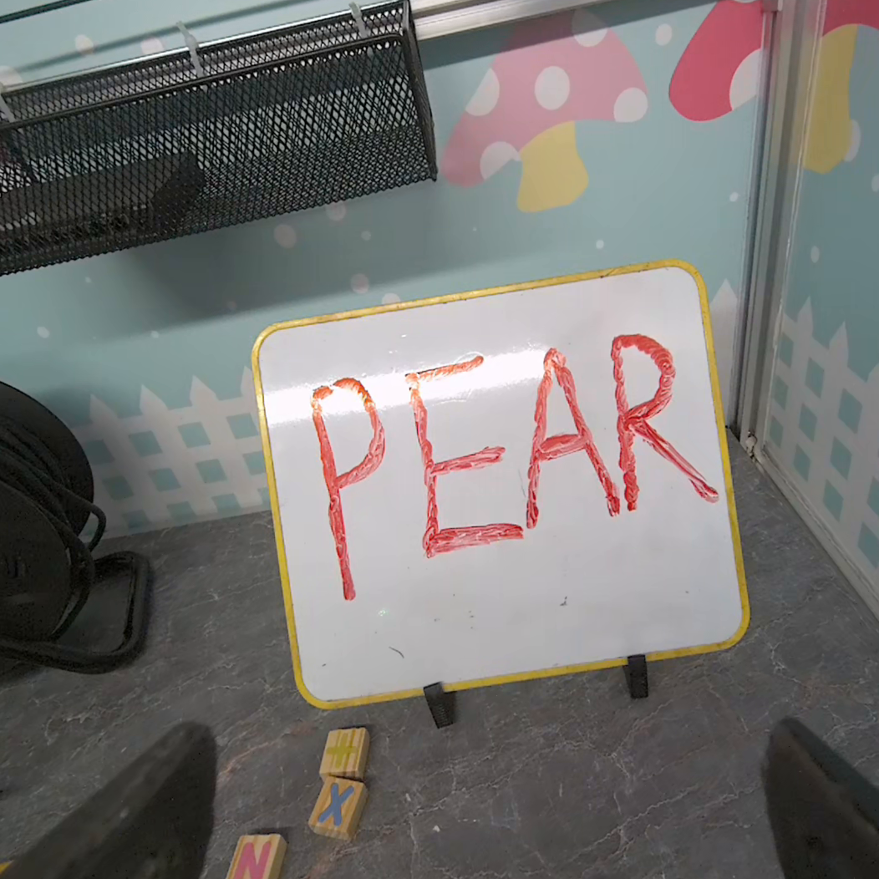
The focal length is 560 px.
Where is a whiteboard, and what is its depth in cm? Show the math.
Location: (466, 592)
Edges: (274, 517), (725, 451)
Size in the image = √((725 − 274)² + (517 − 451)²) = 456 px
Real size ≈ 35.1 cm
Depth = focal length × real size / size in the image = 560 × 35.1 / 456 = 43.1 cm
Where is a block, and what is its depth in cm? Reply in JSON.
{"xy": [261, 850], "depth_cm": 37.4}
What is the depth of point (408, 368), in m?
0.434
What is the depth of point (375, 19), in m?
0.462
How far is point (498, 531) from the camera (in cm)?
43.5
